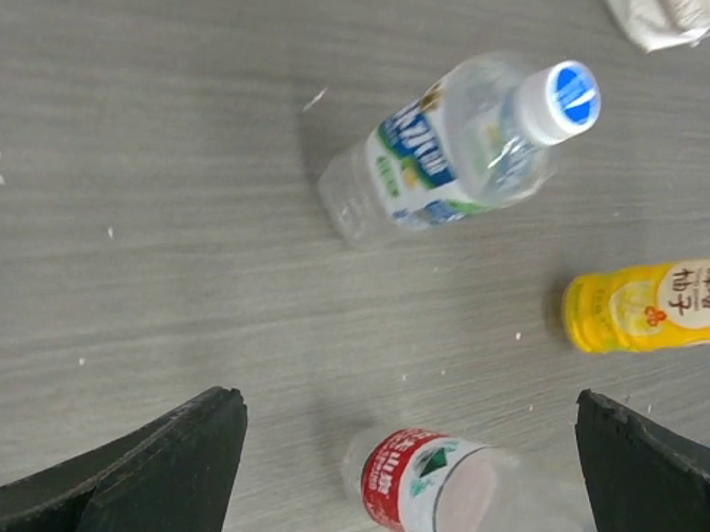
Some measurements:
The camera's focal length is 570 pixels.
For a time-of-flight sensor at the lens, would the cap at (x=557, y=101) or the yellow bottle at (x=693, y=301) return its echo earlier? Answer the cap at (x=557, y=101) or the yellow bottle at (x=693, y=301). Answer: the cap
If you slide a sheet of paper up over the printed photo from its bottom edge, which of the yellow bottle at (x=693, y=301) or the cap at (x=557, y=101) gets hidden first? Answer: the yellow bottle
If a caption for this image read 'the cap at (x=557, y=101) is on the right, the yellow bottle at (x=693, y=301) is on the left', would the caption contain an error? Answer: yes
Answer true or false: in the wrist camera view, the gripper is to the left of the cap at (x=557, y=101). Answer: true
If this were one lens of a stereo pair, which would show the smaller disparity between left and right images: the cap at (x=557, y=101) or the yellow bottle at (x=693, y=301)? Answer: the yellow bottle
If the gripper moved left, as seen from its wrist camera, would that carry it toward the yellow bottle at (x=693, y=301)? Answer: no
